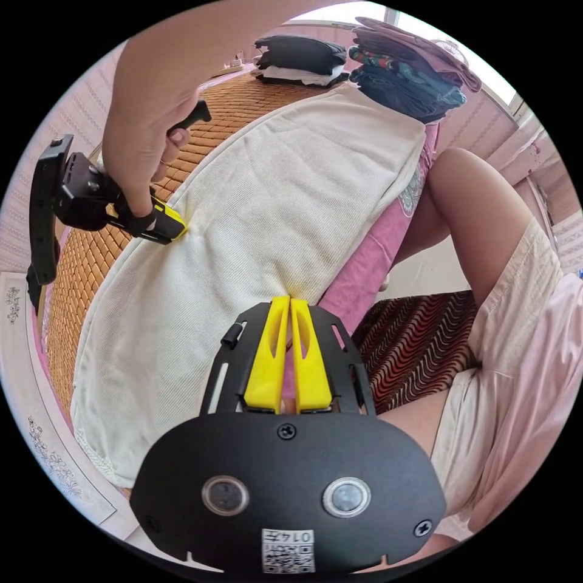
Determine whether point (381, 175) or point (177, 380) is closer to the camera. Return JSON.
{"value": "point (177, 380)"}
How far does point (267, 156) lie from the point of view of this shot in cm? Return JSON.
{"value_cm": 22.8}
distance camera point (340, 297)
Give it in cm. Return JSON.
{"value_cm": 22.7}
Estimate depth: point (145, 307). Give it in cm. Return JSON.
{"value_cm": 19.6}
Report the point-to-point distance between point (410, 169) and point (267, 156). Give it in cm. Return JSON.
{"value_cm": 27.2}
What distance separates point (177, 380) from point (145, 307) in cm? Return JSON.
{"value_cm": 12.1}
